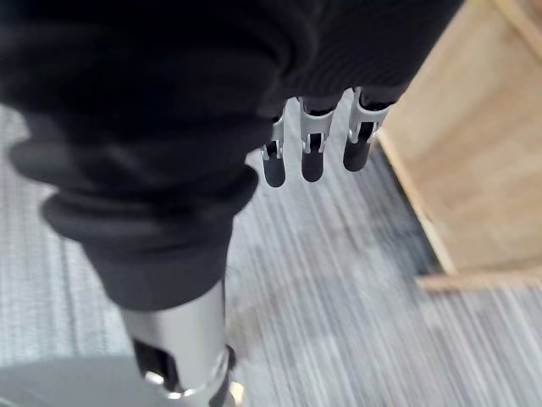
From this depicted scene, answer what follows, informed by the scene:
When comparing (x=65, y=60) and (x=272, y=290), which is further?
(x=272, y=290)

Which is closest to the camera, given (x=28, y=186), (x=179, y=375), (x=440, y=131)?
(x=179, y=375)

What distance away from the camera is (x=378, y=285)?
66.6cm

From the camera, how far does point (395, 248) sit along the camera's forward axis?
2.283 ft

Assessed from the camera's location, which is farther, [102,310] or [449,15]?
[102,310]

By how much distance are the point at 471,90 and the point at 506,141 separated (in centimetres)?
10.7

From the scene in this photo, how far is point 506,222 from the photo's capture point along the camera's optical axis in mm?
479

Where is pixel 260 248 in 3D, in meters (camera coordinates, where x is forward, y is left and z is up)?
(0.666, -0.005, -0.079)

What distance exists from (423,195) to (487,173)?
15.8cm

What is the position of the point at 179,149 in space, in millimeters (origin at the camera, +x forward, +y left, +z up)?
(61, 18, 15)

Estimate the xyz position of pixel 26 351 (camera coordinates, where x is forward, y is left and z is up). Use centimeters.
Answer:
(56.4, 49.2, -28.7)

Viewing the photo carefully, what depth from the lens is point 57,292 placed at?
0.602 meters

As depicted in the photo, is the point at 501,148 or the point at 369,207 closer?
the point at 501,148

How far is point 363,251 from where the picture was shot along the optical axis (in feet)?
2.248

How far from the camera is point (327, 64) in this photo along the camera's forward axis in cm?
7.0

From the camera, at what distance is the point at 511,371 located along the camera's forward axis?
637 millimetres

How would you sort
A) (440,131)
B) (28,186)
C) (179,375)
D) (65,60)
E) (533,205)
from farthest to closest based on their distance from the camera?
(28,186), (440,131), (533,205), (179,375), (65,60)

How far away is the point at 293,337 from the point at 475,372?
17.47 inches

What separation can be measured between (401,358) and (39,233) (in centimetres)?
90.1

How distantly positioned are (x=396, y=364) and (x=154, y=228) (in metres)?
0.734

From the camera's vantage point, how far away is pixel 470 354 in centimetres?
64.0

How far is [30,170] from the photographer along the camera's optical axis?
0.065m

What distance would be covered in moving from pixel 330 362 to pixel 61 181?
67.6cm
